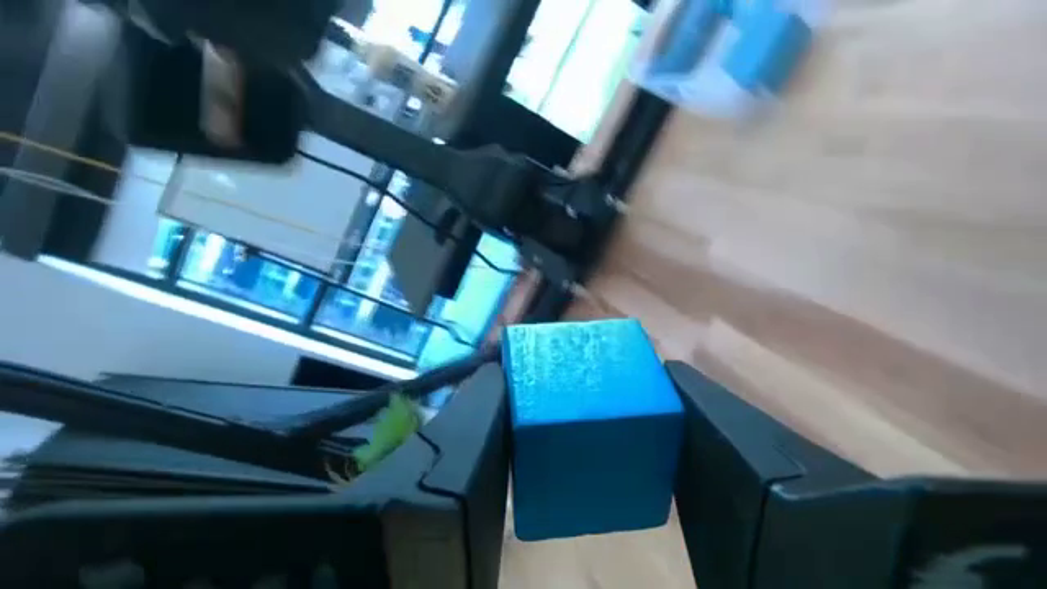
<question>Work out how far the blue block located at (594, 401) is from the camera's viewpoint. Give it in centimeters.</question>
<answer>~8.9 cm.</answer>
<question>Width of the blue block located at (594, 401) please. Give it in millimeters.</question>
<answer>~27 mm.</answer>
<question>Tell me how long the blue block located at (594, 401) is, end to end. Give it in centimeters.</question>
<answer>~3.9 cm.</answer>
